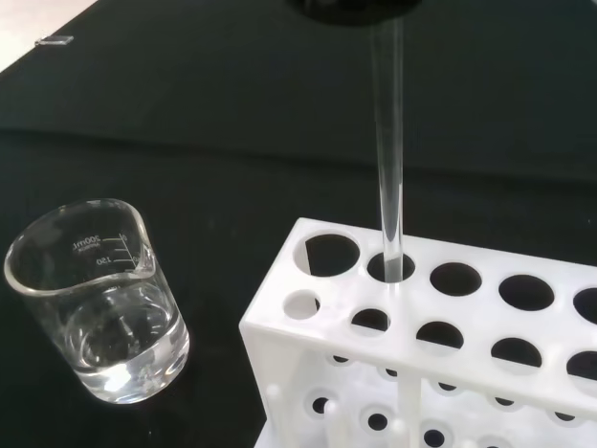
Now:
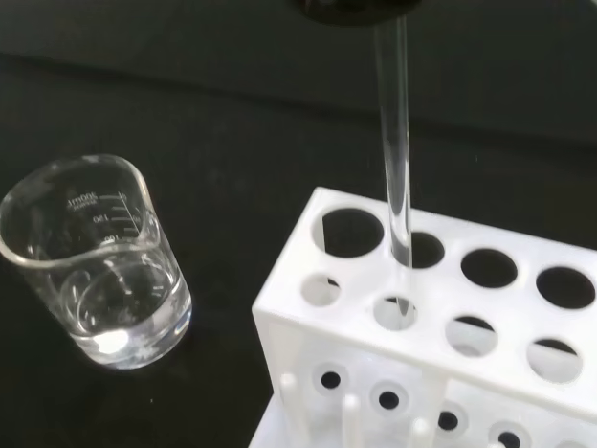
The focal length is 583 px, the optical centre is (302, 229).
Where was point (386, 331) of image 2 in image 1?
[361, 338]
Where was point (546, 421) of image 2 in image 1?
[529, 434]
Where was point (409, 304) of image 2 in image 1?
[383, 315]
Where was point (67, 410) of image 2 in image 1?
[70, 444]
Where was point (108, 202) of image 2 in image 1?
[110, 244]
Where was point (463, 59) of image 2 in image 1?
[440, 114]
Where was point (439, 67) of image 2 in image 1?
[419, 122]
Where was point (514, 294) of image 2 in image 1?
[478, 299]
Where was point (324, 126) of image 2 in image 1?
[314, 178]
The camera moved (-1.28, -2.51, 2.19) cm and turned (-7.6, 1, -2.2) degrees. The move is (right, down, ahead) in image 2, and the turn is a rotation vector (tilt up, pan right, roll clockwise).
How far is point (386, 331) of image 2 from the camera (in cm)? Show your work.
Same point in image 1: (361, 338)
Lens distortion: small
Corrected for the turn = (361, 338) rotated by (7.6, -1, 2.2) degrees = (347, 261)
Shift in y = 261 - 331 = -70 px
Pixels from centre = 261 - 229 = 32 px
Depth = (focal length × move down - pixels from centre × move ahead) / shift = (583 × (-2.51) - 32 × 2.19) / (-70) = (-1463.33 - 70.08) / (-70) = -1533.41 / (-70) = 21.9 cm
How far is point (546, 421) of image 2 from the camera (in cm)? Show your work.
Same point in image 1: (529, 434)
Lens distortion: small
Corrected for the turn = (529, 434) rotated by (7.6, -1, 2.2) degrees = (503, 357)
Shift in y = 357 - 421 = -64 px
Pixels from centre = 357 - 229 = 128 px
Depth = (focal length × move down - pixels from centre × move ahead) / shift = (583 × (-2.51) - 128 × 2.19) / (-64) = (-1463.33 - 280.32) / (-64) = -1743.65 / (-64) = 27.2 cm
